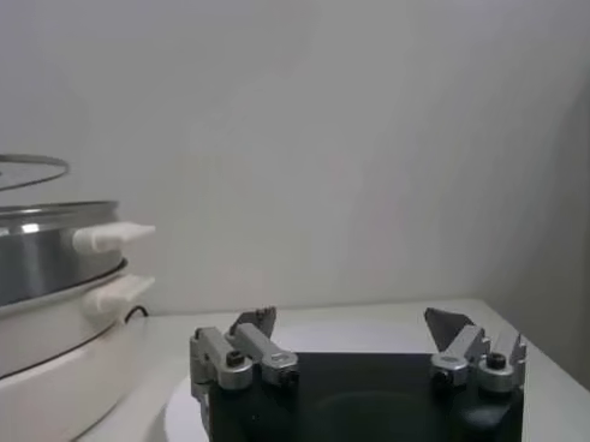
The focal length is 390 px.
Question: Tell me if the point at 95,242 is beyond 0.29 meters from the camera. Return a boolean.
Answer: true

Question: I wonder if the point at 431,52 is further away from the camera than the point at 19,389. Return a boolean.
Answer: true

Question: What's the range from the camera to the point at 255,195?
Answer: about 0.70 meters

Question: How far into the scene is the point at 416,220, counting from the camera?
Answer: about 0.67 meters

